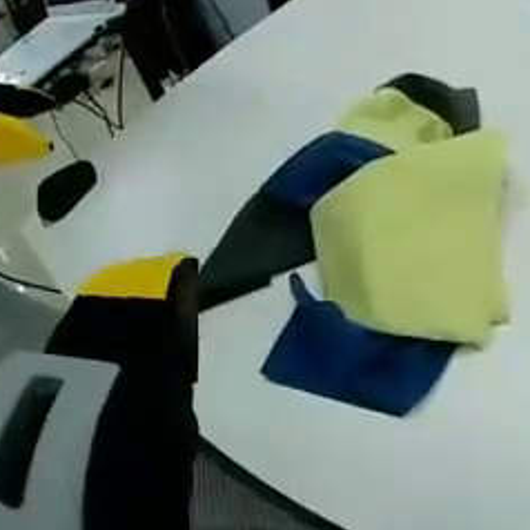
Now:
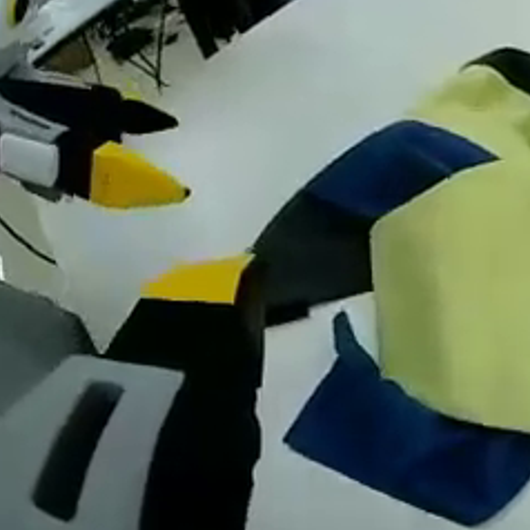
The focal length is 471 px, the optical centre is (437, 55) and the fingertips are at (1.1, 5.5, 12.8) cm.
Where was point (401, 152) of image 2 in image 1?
[328, 155]
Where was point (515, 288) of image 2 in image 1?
[414, 240]
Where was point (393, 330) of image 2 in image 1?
[333, 279]
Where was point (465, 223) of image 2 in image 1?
[374, 199]
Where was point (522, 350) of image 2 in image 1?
[424, 286]
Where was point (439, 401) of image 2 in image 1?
[371, 323]
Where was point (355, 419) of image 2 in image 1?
[311, 349]
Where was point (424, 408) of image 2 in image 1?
[360, 329]
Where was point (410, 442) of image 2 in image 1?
[353, 358]
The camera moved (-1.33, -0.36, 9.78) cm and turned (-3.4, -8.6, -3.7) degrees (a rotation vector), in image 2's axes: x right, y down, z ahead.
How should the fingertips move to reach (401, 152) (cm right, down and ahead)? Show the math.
In image 1: (328, 155)
Lens distortion: too large to triangulate
Depth ≈ 26.4 cm
Right of the camera = (x - centre x) * depth / focal length = (401 - 437) * 26.4 / 471 = -2.0 cm
Down from the camera = (y - centre y) * depth / focal length = (152 - 55) * 26.4 / 471 = 5.4 cm
From the fingertips = (right, down, depth) - fingertips = (-2.0, 5.4, 26.4) - (1.1, 5.5, 12.8) = (-3.1, -0.1, 13.6) cm
Between the fingers? no
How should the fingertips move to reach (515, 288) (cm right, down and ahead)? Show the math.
In image 1: (414, 240)
Lens distortion: too large to triangulate
Depth ≈ 19.1 cm
Right of the camera ≈ 3.5 cm
Down from the camera ≈ 10.5 cm
From the fingertips = (right, down, depth) - fingertips = (3.5, 10.5, 19.1) - (1.1, 5.5, 12.8) = (2.4, 5.0, 6.3) cm
Between the fingers? no
